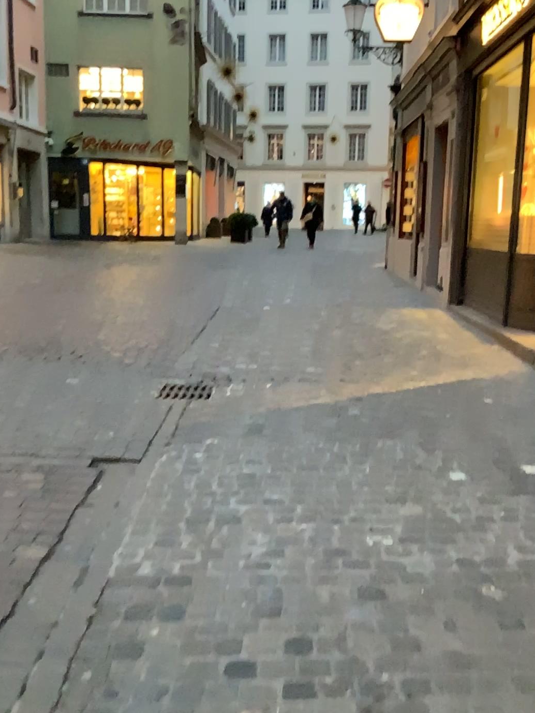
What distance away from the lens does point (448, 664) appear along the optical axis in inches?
88.2

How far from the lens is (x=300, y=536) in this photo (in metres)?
3.09

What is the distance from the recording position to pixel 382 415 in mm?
4581

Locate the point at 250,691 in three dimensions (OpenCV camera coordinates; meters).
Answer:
(-0.04, 0.86, 2.13)

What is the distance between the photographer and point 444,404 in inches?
188

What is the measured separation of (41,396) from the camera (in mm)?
4632

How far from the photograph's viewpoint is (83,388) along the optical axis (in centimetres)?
479

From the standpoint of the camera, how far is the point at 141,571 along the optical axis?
2789mm

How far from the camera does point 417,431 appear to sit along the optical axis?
172 inches

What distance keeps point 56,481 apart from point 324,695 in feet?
6.03

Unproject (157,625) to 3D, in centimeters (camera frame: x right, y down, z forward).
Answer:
(-32, 79, 244)

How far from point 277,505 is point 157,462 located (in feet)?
2.42

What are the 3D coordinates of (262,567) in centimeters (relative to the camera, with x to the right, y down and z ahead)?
(-2, 72, 283)

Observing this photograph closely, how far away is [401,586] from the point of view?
2.69 m
